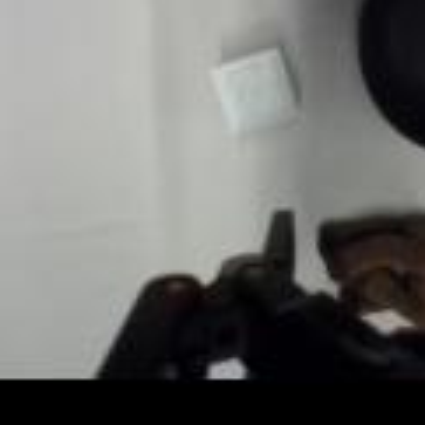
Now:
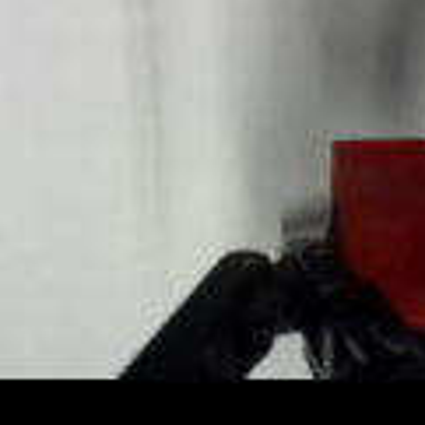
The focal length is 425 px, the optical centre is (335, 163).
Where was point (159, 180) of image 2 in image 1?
[110, 6]
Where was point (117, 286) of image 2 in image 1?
[76, 108]
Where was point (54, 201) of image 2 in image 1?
[15, 24]
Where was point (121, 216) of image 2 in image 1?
[76, 40]
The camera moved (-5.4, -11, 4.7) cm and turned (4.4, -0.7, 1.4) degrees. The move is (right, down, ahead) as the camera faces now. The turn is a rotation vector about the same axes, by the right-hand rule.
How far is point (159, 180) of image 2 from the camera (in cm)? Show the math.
Same point in image 1: (110, 6)
Lens distortion: small
Without the rotation = (110, 6) rotated by (-4.4, 0.7, -1.4) degrees = (119, 48)
Shift in y = 48 - 180 = -132 px
Pixels from centre = 48 - 163 = -115 px
Depth = (focal length × move down - pixels from centre × move ahead) / shift = (425 × (-11) - (-115) × 4.7) / (-132) = (-4675 - (-540.5)) / (-132) = -4134.5 / (-132) = 31.3 cm
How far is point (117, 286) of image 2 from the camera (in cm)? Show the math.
Same point in image 1: (76, 108)
Lens distortion: small
Without the rotation = (76, 108) rotated by (-4.4, 0.7, -1.4) degrees = (84, 147)
Shift in y = 147 - 286 = -139 px
Pixels from centre = 147 - 163 = -16 px
Depth = (focal length × move down - pixels from centre × move ahead) / shift = (425 × (-11) - (-16) × 4.7) / (-139) = (-4675 - (-75.2)) / (-139) = -4599.8 / (-139) = 33.1 cm
